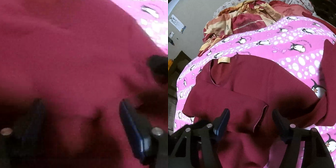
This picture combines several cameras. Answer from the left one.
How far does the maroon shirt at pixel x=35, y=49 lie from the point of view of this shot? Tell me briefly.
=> Somewhere near 16.3 centimeters.
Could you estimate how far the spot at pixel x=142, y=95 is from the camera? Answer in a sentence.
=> It's roughly 19.9 centimeters from the lens.
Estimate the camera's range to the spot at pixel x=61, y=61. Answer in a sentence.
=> I'd say 17.0 centimeters.
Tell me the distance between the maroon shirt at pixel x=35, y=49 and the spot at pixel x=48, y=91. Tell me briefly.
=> Estimated: 5.1 centimeters.
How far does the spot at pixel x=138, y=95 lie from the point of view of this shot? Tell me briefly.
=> Maybe 19.7 centimeters.
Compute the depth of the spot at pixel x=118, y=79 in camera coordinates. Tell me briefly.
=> Depth: 19.4 centimeters.
